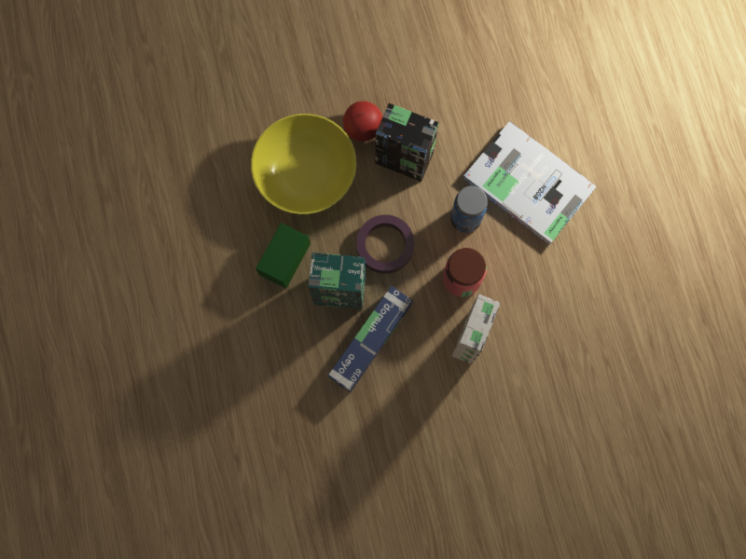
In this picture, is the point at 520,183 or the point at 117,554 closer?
the point at 117,554

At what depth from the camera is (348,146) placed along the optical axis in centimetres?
182.3

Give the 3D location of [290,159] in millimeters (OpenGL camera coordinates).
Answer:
(-160, 232, -1864)

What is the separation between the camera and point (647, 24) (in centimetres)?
192.7

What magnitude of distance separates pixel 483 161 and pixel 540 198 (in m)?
0.130

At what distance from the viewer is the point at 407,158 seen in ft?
5.786

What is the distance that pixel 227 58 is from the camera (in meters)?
1.914

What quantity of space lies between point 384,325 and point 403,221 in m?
0.206

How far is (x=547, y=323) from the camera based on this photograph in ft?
5.902

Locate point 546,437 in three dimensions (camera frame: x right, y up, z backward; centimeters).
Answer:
(31.7, -28.8, -175.4)

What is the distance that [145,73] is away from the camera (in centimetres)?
190.8

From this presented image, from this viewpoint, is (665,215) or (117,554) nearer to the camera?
(117,554)

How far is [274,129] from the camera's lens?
1.827 m

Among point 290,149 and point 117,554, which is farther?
point 290,149

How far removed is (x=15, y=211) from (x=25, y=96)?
235 mm

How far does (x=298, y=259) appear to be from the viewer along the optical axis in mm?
1792

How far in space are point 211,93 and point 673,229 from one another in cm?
93.5

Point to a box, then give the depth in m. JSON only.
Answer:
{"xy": [476, 329], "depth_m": 1.626}
